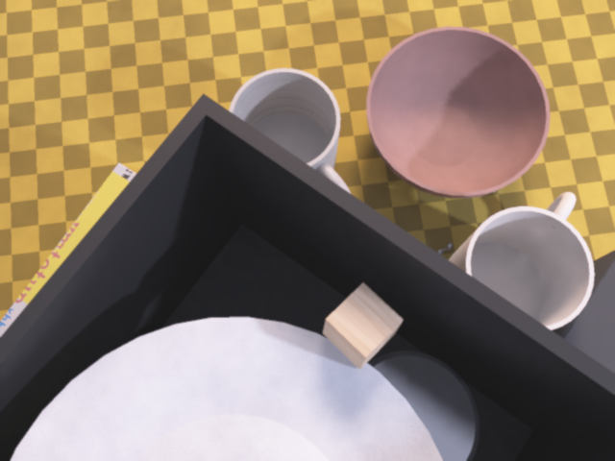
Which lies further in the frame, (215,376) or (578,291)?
(578,291)

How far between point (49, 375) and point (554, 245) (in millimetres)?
359

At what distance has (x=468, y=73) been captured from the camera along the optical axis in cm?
58.8

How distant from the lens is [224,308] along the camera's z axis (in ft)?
1.812

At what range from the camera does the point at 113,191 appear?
1.770 ft

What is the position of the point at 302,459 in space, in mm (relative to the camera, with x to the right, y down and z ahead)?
(-3, 127, 380)

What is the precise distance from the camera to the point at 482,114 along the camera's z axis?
593 millimetres

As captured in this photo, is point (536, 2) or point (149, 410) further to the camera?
point (536, 2)

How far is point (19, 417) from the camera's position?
393 millimetres

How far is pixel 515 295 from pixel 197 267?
0.841ft

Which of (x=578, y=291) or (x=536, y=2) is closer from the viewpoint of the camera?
(x=578, y=291)

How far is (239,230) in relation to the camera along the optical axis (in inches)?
22.40

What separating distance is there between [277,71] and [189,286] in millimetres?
182

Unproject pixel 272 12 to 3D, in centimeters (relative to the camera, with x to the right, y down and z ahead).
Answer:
(-3.2, -19.8, 62.5)

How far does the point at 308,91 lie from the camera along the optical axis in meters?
0.545

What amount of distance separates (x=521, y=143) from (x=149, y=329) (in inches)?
13.10

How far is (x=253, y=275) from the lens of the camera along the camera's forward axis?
0.560m
